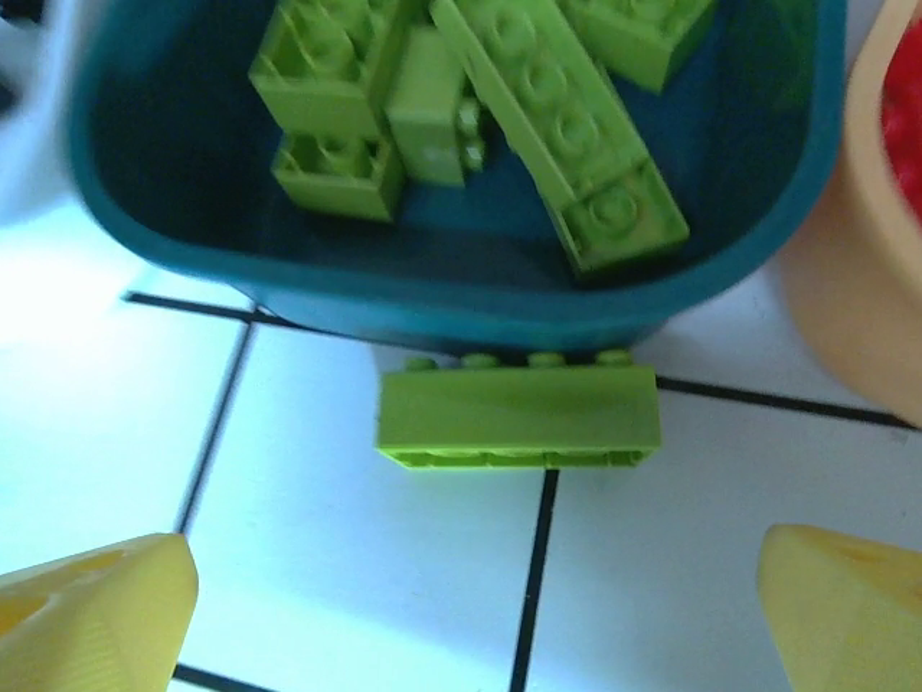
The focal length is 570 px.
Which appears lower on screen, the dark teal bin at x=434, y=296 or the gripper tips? The gripper tips.
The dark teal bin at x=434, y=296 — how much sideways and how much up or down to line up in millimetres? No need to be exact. Left by 7 millimeters, up by 36 millimeters.
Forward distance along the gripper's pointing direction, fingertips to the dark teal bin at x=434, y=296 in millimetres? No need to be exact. Roughly 28 millimeters.
